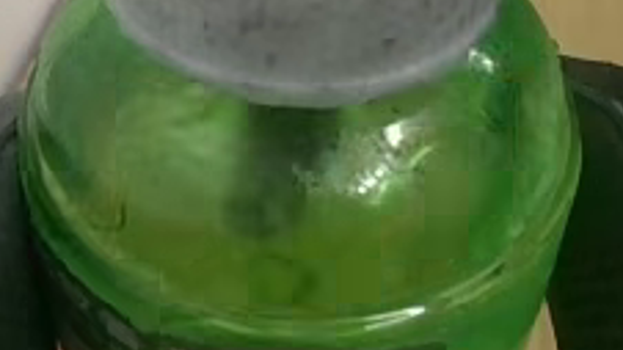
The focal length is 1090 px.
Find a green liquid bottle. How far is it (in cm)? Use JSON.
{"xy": [299, 287], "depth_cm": 6.9}
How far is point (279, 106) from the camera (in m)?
0.067
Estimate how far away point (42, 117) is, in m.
0.078
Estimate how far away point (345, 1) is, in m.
0.061
